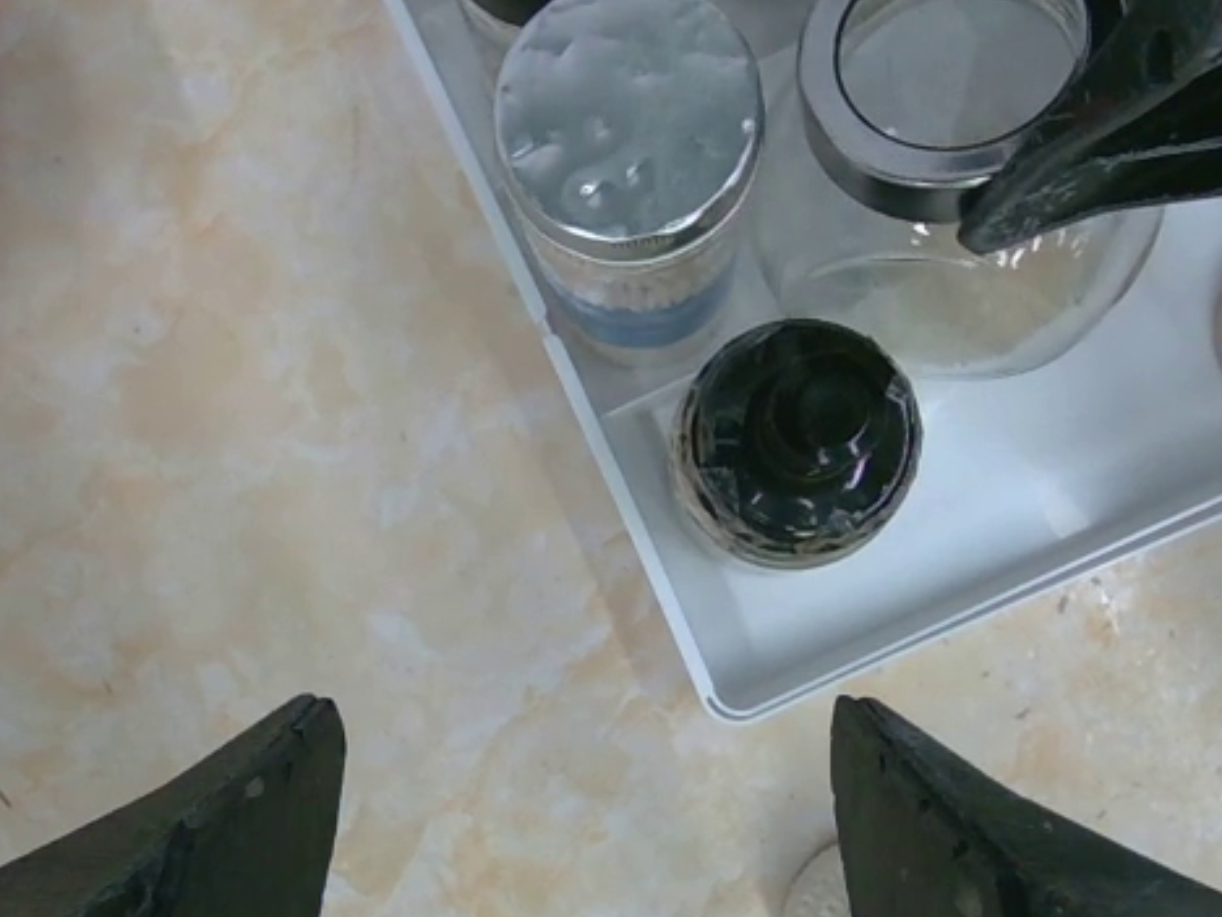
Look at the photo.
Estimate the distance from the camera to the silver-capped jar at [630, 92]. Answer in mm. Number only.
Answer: 234
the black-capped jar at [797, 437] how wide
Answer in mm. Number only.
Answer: 59
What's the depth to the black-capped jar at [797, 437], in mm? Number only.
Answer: 266
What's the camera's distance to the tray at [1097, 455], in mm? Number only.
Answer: 376
